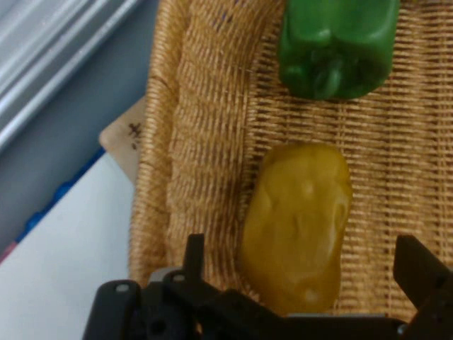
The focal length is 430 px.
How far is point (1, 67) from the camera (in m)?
0.303
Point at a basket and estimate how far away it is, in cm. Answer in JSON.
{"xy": [192, 142], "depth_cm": 25.3}
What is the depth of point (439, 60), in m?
0.258
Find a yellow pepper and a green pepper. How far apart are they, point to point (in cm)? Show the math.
Yellow pepper: at (297, 223), depth ≈ 21.1 cm
Green pepper: at (339, 43), depth ≈ 21.9 cm
Offset across the image ≈ 9.4 cm
Depth offset = 21.9 - 21.1 = 0.8 cm
Distance = √(offset across the image² + depth offset²) = √(9.4² + 0.8²) = 9.4 cm
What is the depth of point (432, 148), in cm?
25.0
